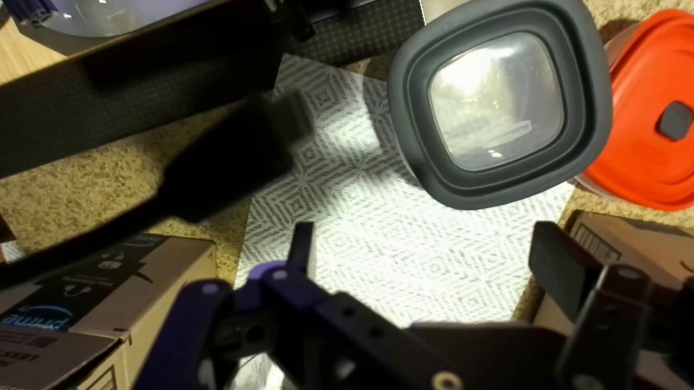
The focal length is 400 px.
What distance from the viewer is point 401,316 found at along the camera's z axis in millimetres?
532

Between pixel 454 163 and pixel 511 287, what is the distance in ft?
0.755

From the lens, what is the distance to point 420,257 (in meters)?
0.501

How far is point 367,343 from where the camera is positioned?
8.2cm

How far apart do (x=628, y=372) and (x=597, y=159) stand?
1.226 ft

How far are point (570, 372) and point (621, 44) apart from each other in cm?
38.5

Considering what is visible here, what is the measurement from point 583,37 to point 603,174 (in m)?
0.143

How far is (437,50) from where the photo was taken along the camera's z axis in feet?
1.087

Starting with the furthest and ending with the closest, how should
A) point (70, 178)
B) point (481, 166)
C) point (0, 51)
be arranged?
point (70, 178) > point (0, 51) > point (481, 166)

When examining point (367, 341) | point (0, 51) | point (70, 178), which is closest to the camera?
point (367, 341)

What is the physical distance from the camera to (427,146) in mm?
360

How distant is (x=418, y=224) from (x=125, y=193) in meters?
0.366

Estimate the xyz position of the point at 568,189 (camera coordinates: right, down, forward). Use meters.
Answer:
(0.254, -0.007, 0.461)

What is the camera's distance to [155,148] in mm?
474

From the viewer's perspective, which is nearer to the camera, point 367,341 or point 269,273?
point 367,341

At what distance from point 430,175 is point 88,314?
1.079 ft

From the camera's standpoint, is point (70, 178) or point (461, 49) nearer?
point (461, 49)

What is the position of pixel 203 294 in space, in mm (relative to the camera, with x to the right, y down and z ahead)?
(-38, 26, 103)

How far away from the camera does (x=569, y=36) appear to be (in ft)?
1.056

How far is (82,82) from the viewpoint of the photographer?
45.2 centimetres

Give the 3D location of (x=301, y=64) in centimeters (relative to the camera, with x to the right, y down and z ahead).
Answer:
(-5.2, -14.3, 43.1)

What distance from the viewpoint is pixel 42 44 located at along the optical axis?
0.405 m
